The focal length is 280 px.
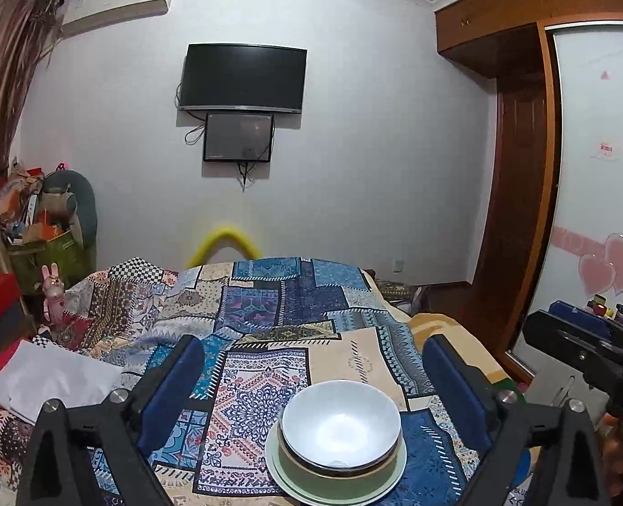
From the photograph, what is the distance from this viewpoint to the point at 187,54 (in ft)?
3.989

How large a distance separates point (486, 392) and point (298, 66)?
5.882ft

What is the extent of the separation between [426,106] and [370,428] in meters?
2.118

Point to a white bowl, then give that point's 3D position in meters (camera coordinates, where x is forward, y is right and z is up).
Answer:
(340, 425), at (0.328, 0.039, -0.236)

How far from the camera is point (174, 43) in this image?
47.82 inches

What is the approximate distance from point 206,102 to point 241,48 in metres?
0.401

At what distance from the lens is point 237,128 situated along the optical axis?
144.4cm

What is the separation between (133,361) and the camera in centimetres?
57.3

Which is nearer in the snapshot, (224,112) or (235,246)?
(224,112)

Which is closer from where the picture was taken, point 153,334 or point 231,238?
point 153,334

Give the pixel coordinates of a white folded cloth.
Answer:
[50, 380]

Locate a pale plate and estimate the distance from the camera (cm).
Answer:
(286, 479), 25.7 cm

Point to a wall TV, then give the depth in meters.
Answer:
[243,77], 1.358 meters

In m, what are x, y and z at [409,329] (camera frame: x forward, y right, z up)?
(0.637, 0.240, -0.187)

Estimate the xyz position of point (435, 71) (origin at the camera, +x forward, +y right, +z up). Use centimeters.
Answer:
(168.8, 96.1, 142.7)

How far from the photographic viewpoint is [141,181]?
1.439 metres

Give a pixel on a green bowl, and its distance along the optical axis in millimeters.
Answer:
(338, 487), 229 millimeters

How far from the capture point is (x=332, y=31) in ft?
4.688

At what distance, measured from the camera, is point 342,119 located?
5.414 feet

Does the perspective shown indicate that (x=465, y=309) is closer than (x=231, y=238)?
No

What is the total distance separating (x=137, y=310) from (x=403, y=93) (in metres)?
2.041

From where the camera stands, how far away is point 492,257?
2030mm

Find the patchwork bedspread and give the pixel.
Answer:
(259, 375)
